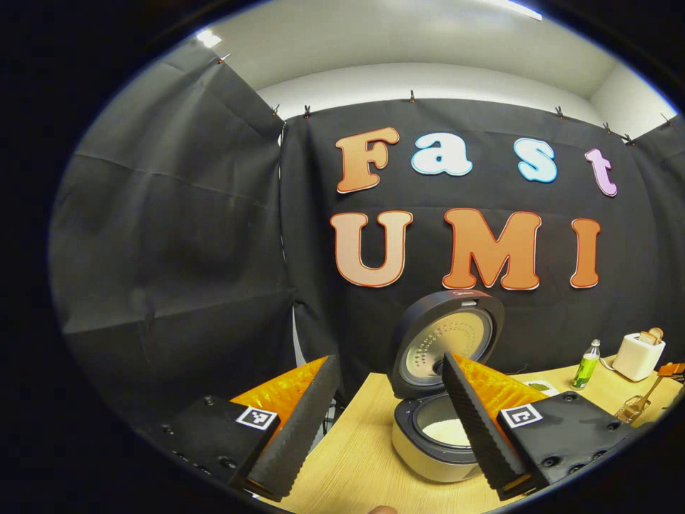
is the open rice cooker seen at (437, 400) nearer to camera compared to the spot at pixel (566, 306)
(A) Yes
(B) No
A
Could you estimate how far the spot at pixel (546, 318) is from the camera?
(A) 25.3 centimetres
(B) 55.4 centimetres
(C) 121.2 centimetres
B
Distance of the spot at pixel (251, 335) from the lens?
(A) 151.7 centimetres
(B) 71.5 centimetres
B
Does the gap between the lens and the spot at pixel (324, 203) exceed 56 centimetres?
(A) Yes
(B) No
A
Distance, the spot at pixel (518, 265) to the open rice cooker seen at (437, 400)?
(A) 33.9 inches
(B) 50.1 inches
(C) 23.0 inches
C
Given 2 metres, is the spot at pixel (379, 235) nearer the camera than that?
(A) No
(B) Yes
B
